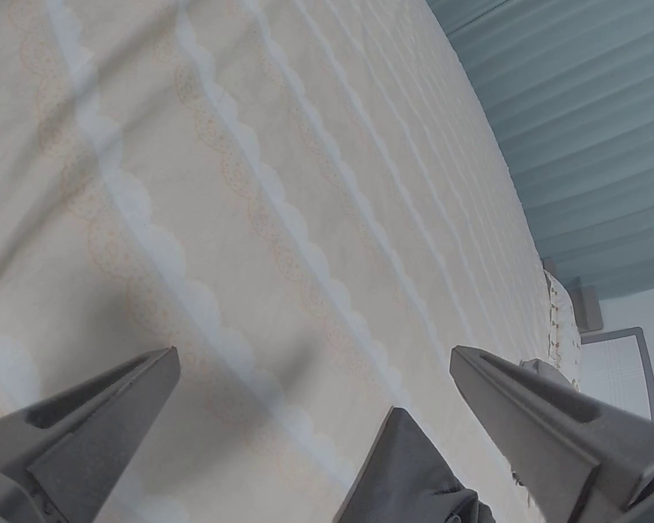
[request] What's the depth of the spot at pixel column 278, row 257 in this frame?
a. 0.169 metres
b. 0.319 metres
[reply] a
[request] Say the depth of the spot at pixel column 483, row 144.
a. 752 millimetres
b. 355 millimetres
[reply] a
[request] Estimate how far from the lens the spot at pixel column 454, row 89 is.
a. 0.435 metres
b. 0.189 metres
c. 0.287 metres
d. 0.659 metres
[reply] d
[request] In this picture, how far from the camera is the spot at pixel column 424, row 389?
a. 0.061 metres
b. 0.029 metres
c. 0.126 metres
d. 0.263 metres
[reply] d
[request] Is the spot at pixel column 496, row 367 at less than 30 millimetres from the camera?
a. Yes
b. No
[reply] b
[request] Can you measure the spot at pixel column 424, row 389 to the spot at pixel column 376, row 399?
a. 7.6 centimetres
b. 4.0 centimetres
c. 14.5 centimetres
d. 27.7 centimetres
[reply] a
